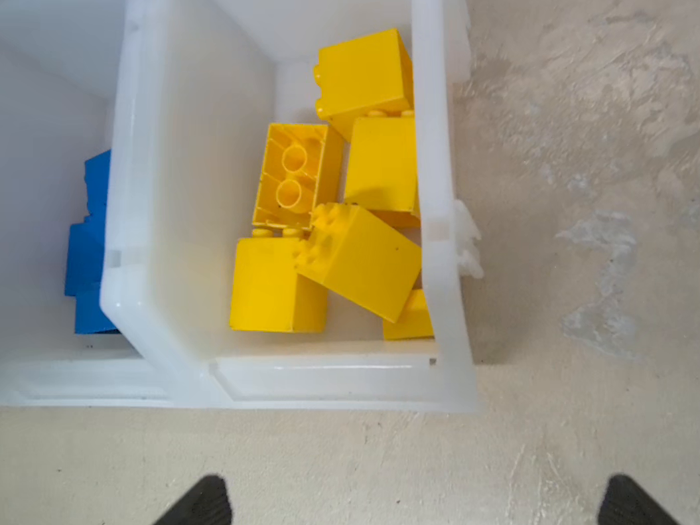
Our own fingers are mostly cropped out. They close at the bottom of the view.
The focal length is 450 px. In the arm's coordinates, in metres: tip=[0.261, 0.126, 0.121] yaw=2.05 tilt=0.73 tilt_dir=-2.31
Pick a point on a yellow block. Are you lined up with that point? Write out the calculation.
Yellow block: pixel (358, 256)
Going straight down, the gripper lands at: (483, 427)
Offset right in the picture: about -0.041 m
Offset up in the picture: about 0.064 m
Picture right, in the arm's axes = (cos(yaw), sin(yaw)) = (cos(2.05), sin(2.05)) = (-0.461, 0.887)
Picture up, in the arm's axes = (-sin(yaw), cos(yaw)) = (-0.887, -0.461)
Move = offset right * picture right + offset up * picture up = -0.041 * (-0.461, 0.887) + 0.064 * (-0.887, -0.461) = (-0.038, -0.066) m
New position = tip + move = (0.261, 0.126) + (-0.038, -0.066) = (0.223, 0.060) m
Length of the move = sqrt((-0.038)^2 + (-0.066)^2) = 0.076 m
Lined up (within 0.02 m)? 0.076 >= 0.02, so no
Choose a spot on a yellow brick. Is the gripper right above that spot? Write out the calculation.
Yellow brick: pixel (279, 300)
Going straight down, the gripper lands at: (483, 427)
Offset right in the picture: about -0.081 m
Offset up in the picture: about 0.050 m
Picture right, in the arm's axes = (cos(yaw), sin(yaw)) = (cos(2.05), sin(2.05)) = (-0.461, 0.887)
Picture up, in the arm's axes = (-sin(yaw), cos(yaw)) = (-0.887, -0.461)
Move = offset right * picture right + offset up * picture up = -0.081 * (-0.461, 0.887) + 0.050 * (-0.887, -0.461) = (-0.007, -0.095) m
New position = tip + move = (0.261, 0.126) + (-0.007, -0.095) = (0.254, 0.031) m
Length of the move = sqrt((-0.007)^2 + (-0.095)^2) = 0.095 m
Lined up (within 0.02 m)? 0.095 >= 0.02, so no
